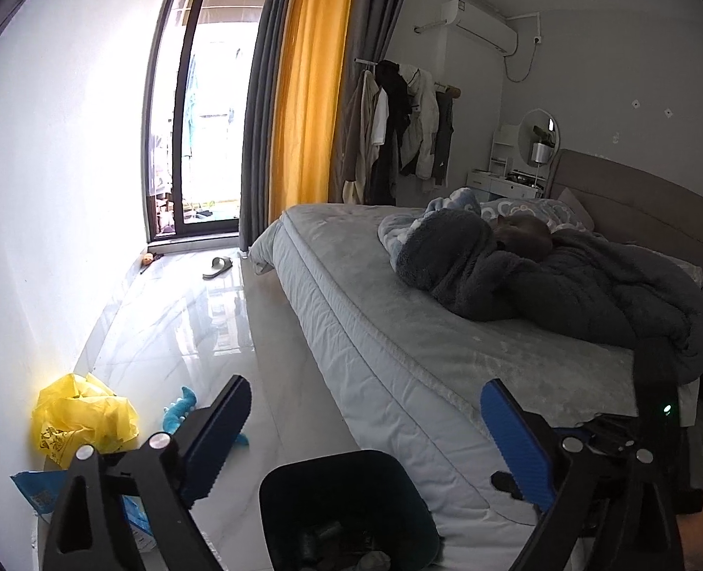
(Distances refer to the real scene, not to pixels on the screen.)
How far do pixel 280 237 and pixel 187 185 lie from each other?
1.343 m

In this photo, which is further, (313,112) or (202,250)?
(202,250)

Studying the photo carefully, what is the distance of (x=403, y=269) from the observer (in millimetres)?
569

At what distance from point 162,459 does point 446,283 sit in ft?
1.673

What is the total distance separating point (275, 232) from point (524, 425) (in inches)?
50.27

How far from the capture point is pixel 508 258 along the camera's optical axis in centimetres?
46.3

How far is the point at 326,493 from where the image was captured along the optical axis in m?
0.426

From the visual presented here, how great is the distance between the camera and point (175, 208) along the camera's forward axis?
1901 millimetres

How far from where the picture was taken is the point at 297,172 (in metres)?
1.818

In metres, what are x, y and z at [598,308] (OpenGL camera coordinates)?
(0.498, -0.042, -0.454)

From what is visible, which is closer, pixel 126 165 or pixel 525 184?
pixel 126 165

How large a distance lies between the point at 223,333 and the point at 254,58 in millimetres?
1598

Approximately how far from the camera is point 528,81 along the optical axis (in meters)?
1.917

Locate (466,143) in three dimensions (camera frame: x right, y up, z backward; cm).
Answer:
(101.7, 129.7, -235.0)

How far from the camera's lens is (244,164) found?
5.502 ft

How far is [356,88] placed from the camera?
1616 millimetres

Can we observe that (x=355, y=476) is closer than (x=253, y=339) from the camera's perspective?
Yes

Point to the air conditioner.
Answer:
[478, 27]
